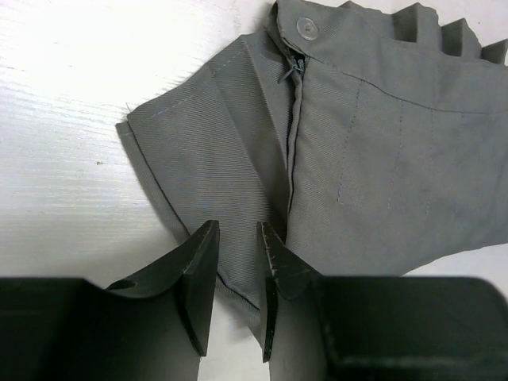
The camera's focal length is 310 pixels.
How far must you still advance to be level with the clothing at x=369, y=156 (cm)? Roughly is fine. 7
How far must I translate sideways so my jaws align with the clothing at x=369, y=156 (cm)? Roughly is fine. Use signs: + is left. -9
